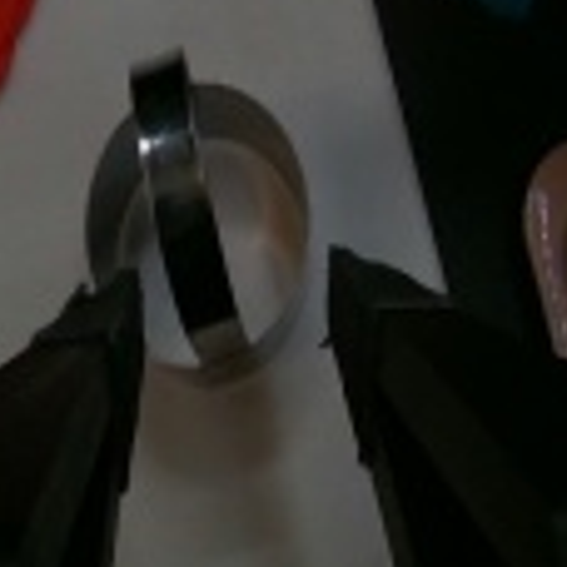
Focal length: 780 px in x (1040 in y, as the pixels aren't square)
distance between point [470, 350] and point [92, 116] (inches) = 5.7
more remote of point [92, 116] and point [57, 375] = point [92, 116]
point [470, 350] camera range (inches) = 4.1
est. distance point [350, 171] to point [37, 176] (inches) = 3.5
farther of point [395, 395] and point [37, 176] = point [37, 176]
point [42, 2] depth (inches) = 8.8
